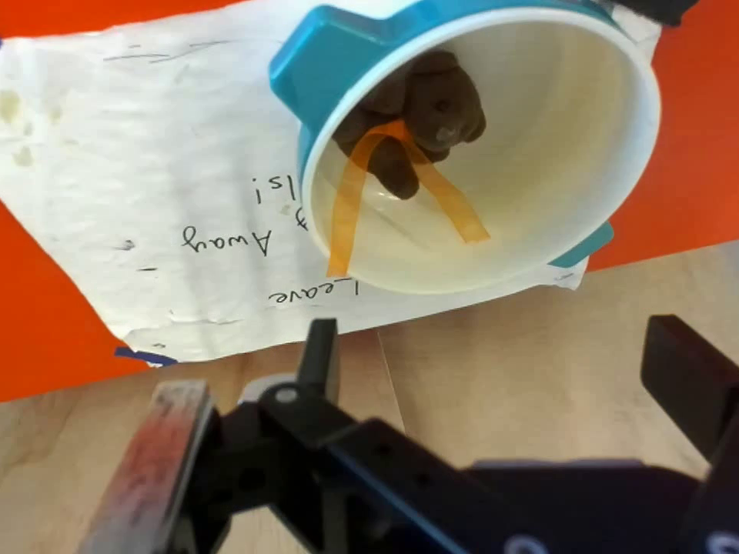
- In the actual world, point <494, 119> is how far from the orange ribbon located at <352, 208>? (Use can't see it if it's out of view.)
- 76 mm
- How distant is point <8, 95> from the open pot located at <554, 154>? (Use can't see it if it's out of view.)
- 208 mm
- How much is the distance from the taped paper sheet located at <115, 177> to point <549, 197>? (Use can't see it if it's out of view.)
- 182 mm
- quick q: point <733, 151> farther from cam than point <272, 42>? (yes/no)
- yes
- Work out how far the dark brown teddy bear is from the camera's viewpoint. (Use can't see it if it's out of view.)
- 211 mm
